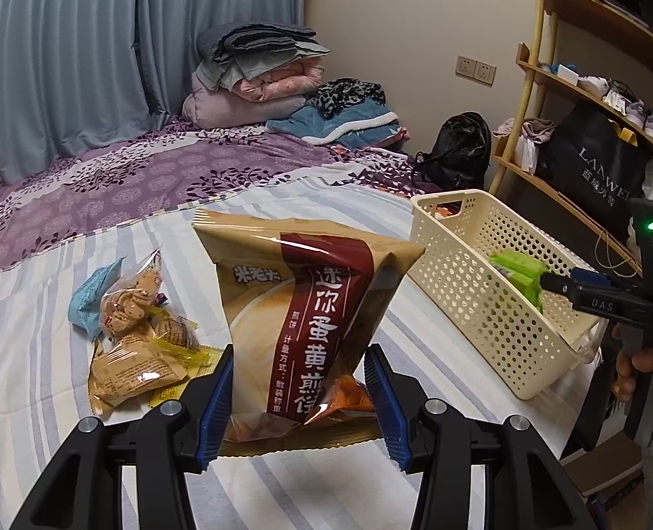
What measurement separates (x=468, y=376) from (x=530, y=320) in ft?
0.31

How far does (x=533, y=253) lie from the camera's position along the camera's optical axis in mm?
371

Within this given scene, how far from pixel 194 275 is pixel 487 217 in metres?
0.46

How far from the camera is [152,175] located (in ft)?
2.60

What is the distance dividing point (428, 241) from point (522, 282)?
0.13 m

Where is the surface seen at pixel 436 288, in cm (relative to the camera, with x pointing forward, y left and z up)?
(35.8, -14.1, -2.9)

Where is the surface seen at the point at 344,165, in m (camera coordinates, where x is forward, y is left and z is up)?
(0.955, -0.066, 0.337)

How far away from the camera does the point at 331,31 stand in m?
1.29

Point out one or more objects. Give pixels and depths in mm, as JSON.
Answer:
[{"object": "tan snack bag", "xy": [304, 313], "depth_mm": 96}]

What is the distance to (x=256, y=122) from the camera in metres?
1.27

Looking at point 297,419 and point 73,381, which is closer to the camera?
point 297,419

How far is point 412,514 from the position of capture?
0.17 m

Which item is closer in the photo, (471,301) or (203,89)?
(471,301)

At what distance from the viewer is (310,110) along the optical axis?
1.25 meters

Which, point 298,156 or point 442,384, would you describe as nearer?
point 442,384

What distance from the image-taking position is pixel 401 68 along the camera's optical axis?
1.12 meters

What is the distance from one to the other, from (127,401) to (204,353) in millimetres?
96

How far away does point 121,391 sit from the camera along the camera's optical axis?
194mm
